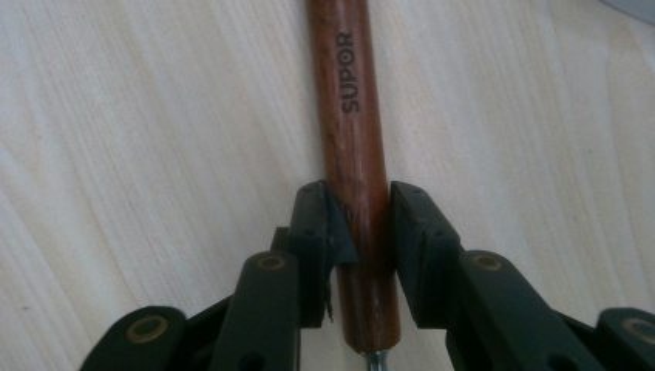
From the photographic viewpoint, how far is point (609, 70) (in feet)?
0.362

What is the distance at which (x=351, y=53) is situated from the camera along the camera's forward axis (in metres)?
0.080

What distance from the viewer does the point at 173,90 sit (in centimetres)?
10.9

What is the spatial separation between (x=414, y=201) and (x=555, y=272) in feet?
0.247

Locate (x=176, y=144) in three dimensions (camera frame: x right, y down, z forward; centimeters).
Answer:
(-5.0, -1.3, 11.1)

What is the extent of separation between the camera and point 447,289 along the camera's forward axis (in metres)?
0.072

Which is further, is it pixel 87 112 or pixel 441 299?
pixel 87 112

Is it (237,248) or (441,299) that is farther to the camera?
(237,248)

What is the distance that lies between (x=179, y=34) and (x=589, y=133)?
139 millimetres

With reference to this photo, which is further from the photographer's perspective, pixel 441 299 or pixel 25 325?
pixel 25 325

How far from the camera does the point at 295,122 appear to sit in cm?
11.1

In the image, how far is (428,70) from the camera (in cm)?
11.0

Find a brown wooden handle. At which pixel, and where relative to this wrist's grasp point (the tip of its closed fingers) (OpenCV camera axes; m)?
(354, 155), offset (-0.002, -0.014, -0.030)

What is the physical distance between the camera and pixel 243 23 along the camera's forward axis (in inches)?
4.22

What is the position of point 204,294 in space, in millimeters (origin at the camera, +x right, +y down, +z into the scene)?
(-42, 38, 116)

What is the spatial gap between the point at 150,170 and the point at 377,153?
0.077 meters

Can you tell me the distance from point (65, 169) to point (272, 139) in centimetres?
7.0

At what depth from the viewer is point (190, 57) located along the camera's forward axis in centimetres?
10.8
